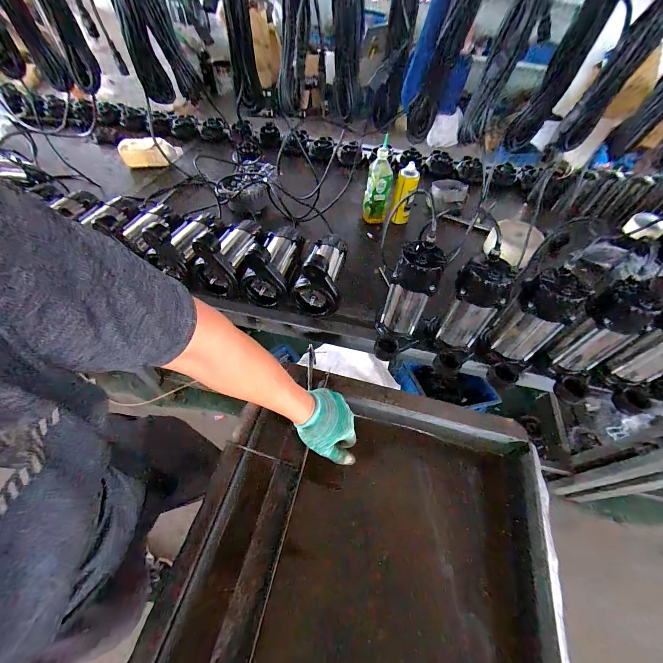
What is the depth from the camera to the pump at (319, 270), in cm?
75.7
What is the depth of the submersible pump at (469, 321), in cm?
64.0
